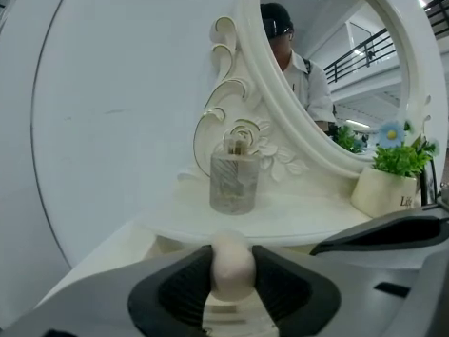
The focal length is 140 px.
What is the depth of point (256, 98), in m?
0.226
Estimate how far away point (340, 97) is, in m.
3.289
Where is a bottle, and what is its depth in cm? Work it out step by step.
Position in the image: (235, 171)
Edge pixels: (234, 134), (234, 214)
Apparent span = 214 - 134 = 80 px
Real span: about 10.5 cm
Distance = focal length * real span / apparent span = 140 * 10.5 / 80 = 18.4 cm
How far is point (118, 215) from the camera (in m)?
0.342
